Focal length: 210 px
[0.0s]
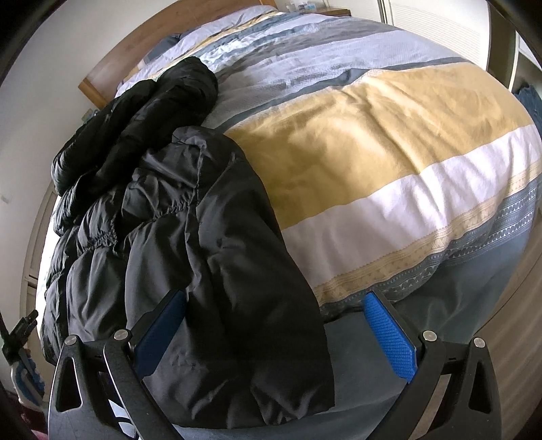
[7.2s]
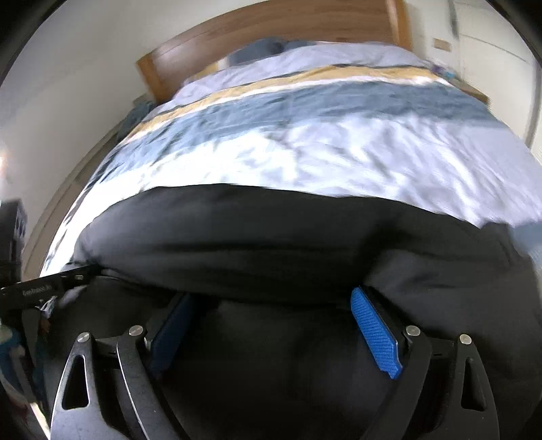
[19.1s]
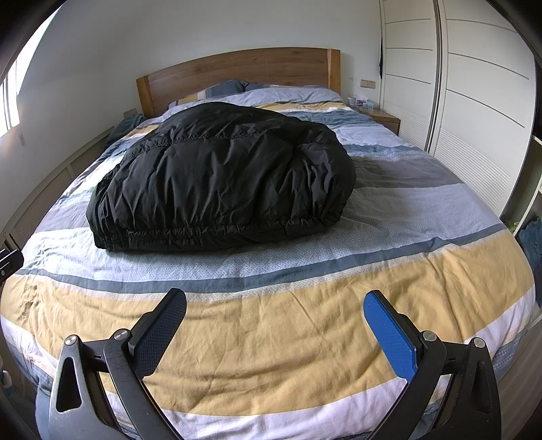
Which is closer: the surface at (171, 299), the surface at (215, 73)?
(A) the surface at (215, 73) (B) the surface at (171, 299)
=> B
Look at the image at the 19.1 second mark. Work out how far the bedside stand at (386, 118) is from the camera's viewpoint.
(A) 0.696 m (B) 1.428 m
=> B
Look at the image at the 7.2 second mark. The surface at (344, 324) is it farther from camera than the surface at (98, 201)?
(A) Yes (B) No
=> B
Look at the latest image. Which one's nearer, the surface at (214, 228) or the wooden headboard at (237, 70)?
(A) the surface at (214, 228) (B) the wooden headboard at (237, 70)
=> A
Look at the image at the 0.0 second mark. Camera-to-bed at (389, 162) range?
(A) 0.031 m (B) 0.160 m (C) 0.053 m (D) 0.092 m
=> B
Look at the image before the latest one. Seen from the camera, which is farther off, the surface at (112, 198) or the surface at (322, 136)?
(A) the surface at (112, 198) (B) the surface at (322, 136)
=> A
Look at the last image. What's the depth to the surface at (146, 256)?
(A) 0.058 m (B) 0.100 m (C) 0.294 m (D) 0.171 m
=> C
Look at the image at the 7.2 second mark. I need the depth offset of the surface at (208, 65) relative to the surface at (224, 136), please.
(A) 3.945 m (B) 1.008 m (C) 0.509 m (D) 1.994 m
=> C
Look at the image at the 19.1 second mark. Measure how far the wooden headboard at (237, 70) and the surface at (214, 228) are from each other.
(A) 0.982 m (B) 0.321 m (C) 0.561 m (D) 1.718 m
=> D
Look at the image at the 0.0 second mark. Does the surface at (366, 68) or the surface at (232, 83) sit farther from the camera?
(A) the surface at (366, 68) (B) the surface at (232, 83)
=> B
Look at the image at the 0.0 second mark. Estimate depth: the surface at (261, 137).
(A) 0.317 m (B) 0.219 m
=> B
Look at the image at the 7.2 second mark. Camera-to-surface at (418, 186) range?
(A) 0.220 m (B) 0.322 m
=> A
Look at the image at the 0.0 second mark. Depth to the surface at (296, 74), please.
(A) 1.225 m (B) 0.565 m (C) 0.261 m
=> C
